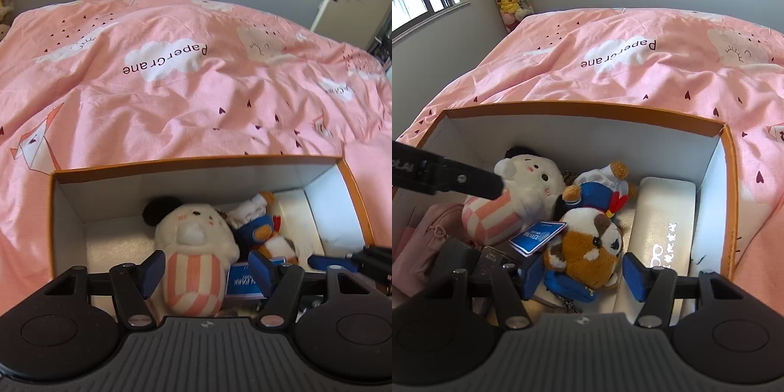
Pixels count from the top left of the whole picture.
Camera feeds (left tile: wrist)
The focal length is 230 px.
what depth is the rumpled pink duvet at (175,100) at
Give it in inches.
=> 14.2
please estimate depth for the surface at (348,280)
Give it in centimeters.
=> 7.4
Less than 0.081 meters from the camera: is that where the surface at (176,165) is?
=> No
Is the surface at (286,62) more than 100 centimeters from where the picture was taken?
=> No
